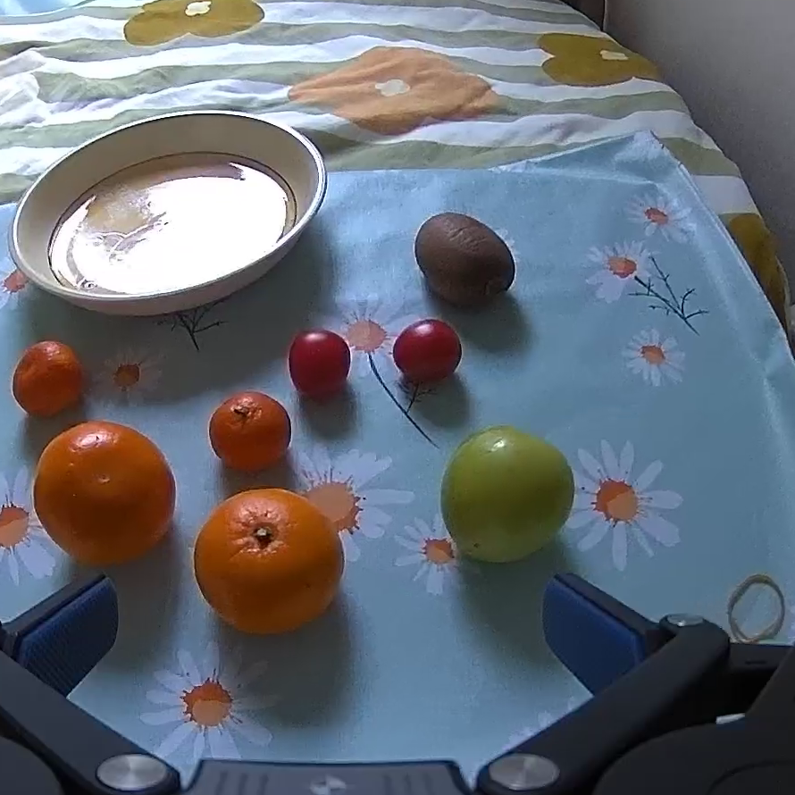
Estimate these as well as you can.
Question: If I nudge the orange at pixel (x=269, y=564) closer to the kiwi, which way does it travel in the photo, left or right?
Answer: right

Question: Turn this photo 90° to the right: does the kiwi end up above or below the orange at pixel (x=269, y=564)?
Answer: below

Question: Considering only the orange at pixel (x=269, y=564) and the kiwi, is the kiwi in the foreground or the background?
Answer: the background

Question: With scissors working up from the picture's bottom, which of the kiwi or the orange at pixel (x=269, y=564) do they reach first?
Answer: the orange

